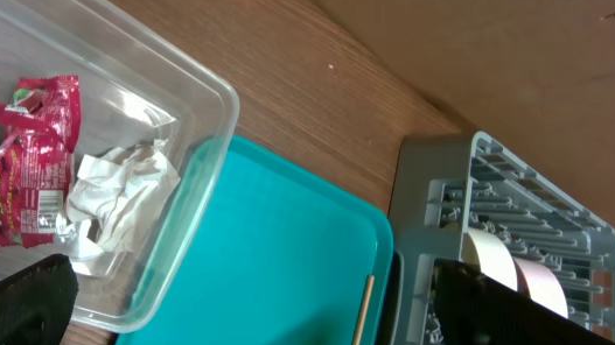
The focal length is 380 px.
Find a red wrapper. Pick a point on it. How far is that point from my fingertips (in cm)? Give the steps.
Where the fingertips would meet: at (253, 275), depth ≈ 9.5 cm
Red wrapper: at (28, 178), depth ≈ 28.6 cm
Forward = object depth - fingertip depth = 28.6 - 9.5 = 19.1 cm
Right of the fingertips ≈ -17.2 cm
Down from the fingertips ≈ -0.5 cm
Total distance = √(forward² + right² + down²) = √(19.1² + (-17.2)² + (-0.5)²) = 25.7 cm
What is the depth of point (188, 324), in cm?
35.7
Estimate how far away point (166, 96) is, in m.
0.361
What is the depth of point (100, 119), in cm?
34.0
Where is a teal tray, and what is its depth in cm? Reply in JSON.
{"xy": [293, 240], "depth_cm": 43.0}
